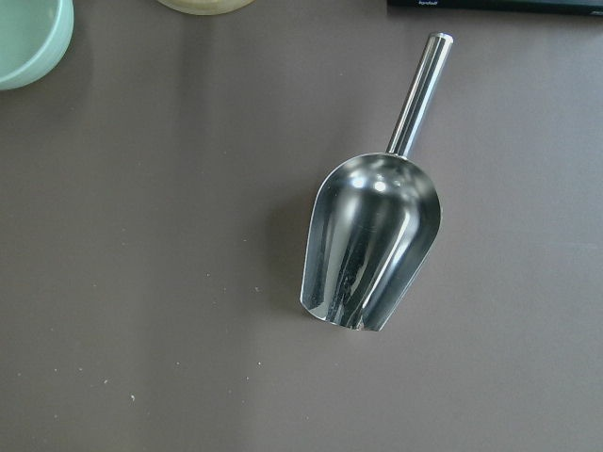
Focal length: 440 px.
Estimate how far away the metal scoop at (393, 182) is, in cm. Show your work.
True span ≈ 7.7 cm
Opposite edges: (347, 159), (439, 205)
Span in pixels = √((439 - 347)² + (205 - 159)²) = 103 px
Depth = focal length × true span / span in pixels = 440 × 7.7 / 103 = 32.9 cm
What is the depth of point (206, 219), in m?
0.373
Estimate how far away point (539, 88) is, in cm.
36.7
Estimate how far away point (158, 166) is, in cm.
37.5
